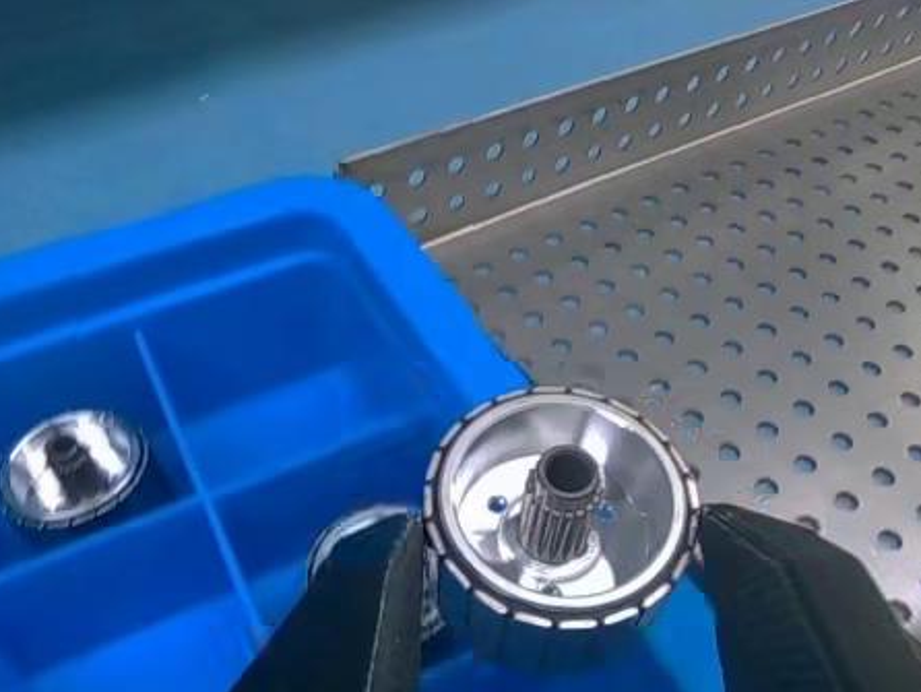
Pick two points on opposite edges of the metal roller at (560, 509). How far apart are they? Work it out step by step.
Physical size: about 4.0 cm
Edges: (560, 389), (560, 668)
Size in pixels = 668 - 389 = 279 px
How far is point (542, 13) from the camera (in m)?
0.389
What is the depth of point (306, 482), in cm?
17.3
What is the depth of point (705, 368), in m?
0.252
